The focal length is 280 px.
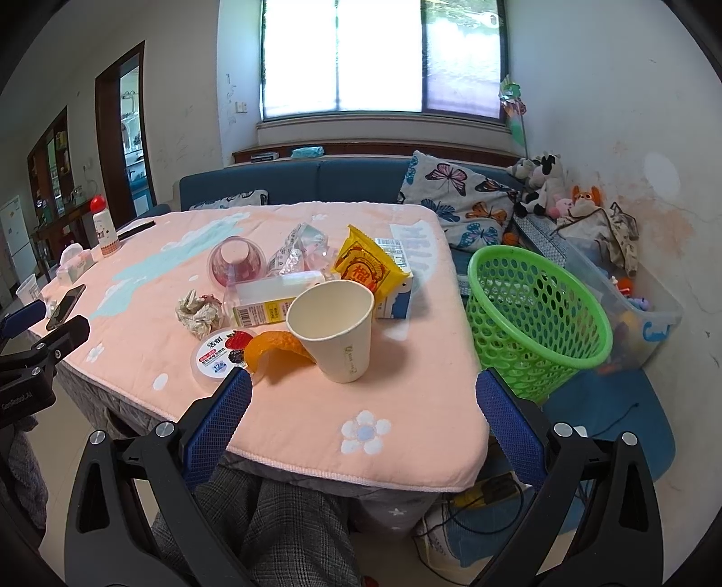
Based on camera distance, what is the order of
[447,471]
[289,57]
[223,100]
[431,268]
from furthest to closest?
[289,57], [223,100], [431,268], [447,471]

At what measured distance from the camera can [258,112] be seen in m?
1.882

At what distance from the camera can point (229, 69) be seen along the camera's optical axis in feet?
4.369

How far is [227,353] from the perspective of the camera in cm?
27.1

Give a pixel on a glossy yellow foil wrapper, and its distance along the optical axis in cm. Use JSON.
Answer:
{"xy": [368, 267], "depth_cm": 30.4}

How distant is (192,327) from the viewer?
0.977ft

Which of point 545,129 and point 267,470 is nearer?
point 267,470

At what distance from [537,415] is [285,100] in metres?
2.548

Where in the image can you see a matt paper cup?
(334,330)

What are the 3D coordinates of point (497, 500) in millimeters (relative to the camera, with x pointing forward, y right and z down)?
(345, 237, 370)

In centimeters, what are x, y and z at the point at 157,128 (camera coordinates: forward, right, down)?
(140.2, -157.7, -124.8)

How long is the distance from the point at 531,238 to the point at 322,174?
3.708 feet

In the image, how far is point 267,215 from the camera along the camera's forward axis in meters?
0.696

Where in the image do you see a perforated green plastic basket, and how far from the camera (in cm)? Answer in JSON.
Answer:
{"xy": [537, 316], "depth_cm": 47.6}

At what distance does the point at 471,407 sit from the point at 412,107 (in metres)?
2.242

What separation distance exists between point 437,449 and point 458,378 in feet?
0.279

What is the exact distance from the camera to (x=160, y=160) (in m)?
1.555

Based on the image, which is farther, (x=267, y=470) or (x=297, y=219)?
(x=297, y=219)

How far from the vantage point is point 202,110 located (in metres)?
1.360

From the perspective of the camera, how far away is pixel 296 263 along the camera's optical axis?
41.1 cm
